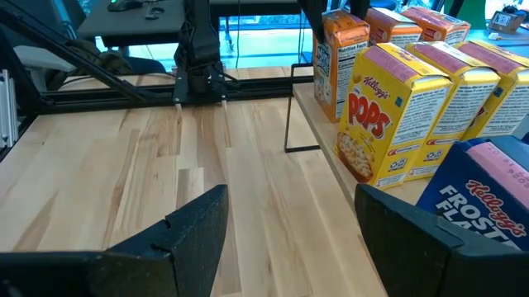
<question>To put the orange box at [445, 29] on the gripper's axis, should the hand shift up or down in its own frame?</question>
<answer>The gripper should go up.</answer>
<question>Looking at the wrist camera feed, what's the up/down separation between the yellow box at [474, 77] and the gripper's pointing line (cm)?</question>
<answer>The yellow box at [474, 77] is 3.5 centimeters up.</answer>
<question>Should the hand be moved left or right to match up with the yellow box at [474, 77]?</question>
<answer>I'd say right.</answer>
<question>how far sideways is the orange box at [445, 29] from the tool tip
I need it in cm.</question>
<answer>Best guess: 18.9 centimeters right.</answer>
